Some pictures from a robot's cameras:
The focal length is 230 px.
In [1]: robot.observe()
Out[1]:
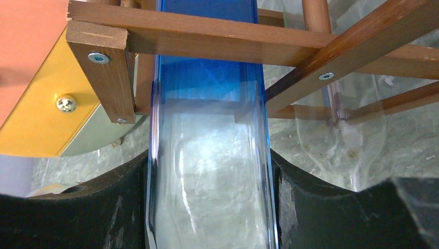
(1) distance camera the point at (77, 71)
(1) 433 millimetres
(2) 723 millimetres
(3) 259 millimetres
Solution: 3
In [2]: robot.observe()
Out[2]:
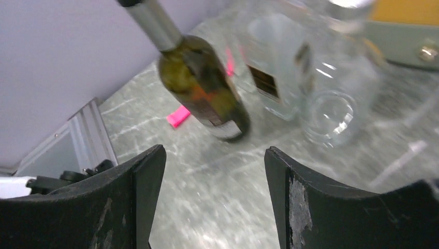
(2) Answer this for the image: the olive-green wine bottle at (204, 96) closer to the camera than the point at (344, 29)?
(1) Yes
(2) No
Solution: 2
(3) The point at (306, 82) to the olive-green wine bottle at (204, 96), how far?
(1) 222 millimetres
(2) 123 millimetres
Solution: 2
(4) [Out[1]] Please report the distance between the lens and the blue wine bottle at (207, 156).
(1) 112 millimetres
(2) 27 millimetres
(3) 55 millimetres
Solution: 1
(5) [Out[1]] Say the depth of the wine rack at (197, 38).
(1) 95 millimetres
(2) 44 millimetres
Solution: 1
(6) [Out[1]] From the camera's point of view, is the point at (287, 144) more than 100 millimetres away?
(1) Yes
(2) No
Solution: 1
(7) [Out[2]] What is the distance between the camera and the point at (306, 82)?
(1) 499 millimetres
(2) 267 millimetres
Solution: 2
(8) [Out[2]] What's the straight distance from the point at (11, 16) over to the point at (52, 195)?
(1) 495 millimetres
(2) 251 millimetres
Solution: 1
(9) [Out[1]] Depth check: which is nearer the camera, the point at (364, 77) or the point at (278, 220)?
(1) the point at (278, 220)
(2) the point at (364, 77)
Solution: 1
